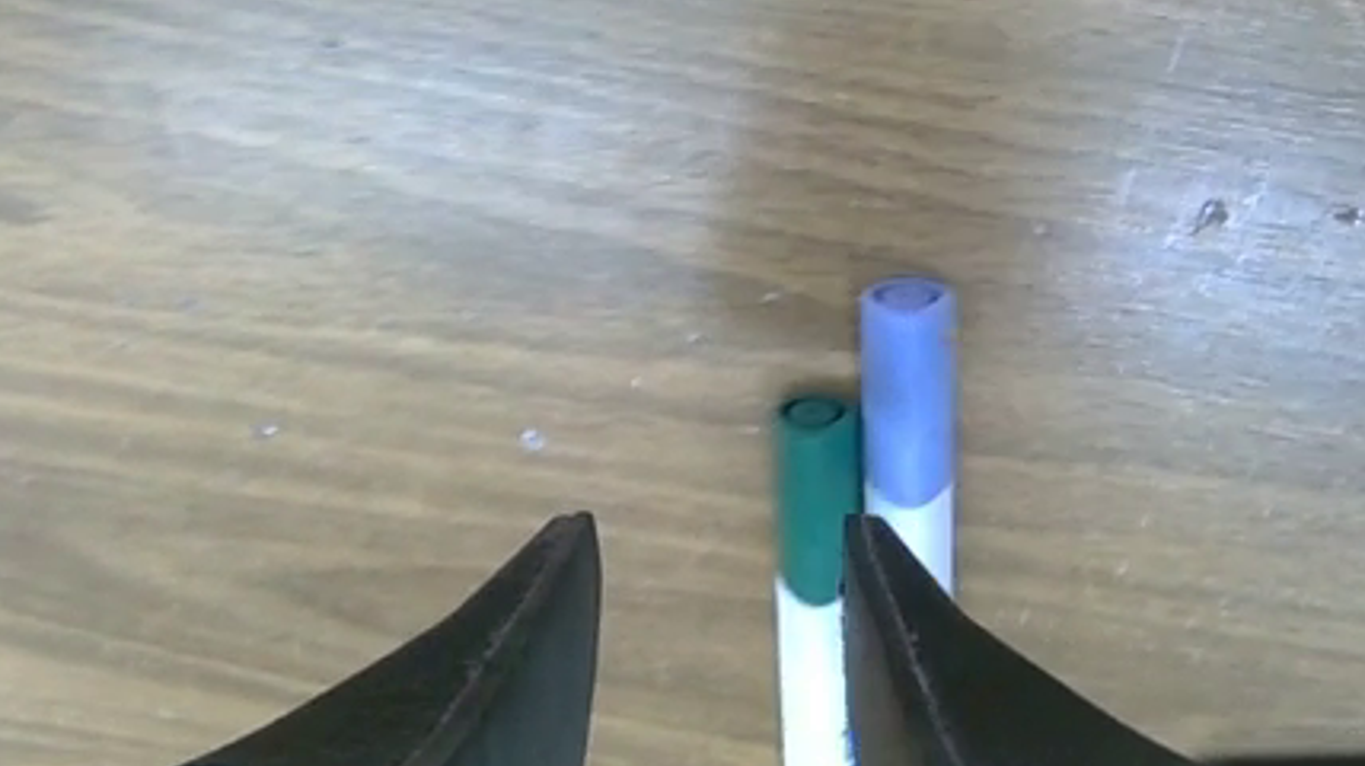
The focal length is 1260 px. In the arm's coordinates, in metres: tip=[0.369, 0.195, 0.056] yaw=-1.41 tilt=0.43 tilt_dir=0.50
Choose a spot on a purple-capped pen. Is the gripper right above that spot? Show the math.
Purple-capped pen: pixel (907, 419)
Spot straight below the gripper: (767, 389)
Gap right in the image ≈ 0.021 m
Gap up in the image ≈ 0.001 m
Image right, in the arm's axes = (cos(yaw), sin(yaw)) = (cos(-1.41), sin(-1.41)) = (0.160, -0.987)
Image up, in the arm's axes = (-sin(yaw), cos(yaw)) = (0.987, 0.160)
Move = gap right × image right + gap up × image up = 0.021 × (0.160, -0.987) + 0.001 × (0.987, 0.160) = (0.004, -0.021) m
Goal = tip + move = (0.369, 0.195) + (0.004, -0.021) = (0.373, 0.174) m
Length of the move = √(0.004² + (-0.021)²) = 0.021 m
Lined up (within 0.02 m)? 0.021 ≥ 0.02, so no
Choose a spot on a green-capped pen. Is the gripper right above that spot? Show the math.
Green-capped pen: pixel (818, 694)
Spot straight below the gripper: (767, 389)
Gap right in the image ≈ 0.009 m
Gap up in the image ≈ -0.052 m
Image right, in the arm's axes = (cos(yaw), sin(yaw)) = (cos(-1.41), sin(-1.41)) = (0.160, -0.987)
Image up, in the arm's axes = (-sin(yaw), cos(yaw)) = (0.987, 0.160)
Move = gap right × image right + gap up × image up = 0.009 × (0.160, -0.987) + (-0.052) × (0.987, 0.160) = (-0.050, -0.017) m
Goal = tip + move = (0.369, 0.195) + (-0.050, -0.017) = (0.319, 0.178) m
Length of the move = √((-0.050)² + (-0.017)²) = 0.053 m
Lined up (within 0.02 m)? 0.053 ≥ 0.02, so no
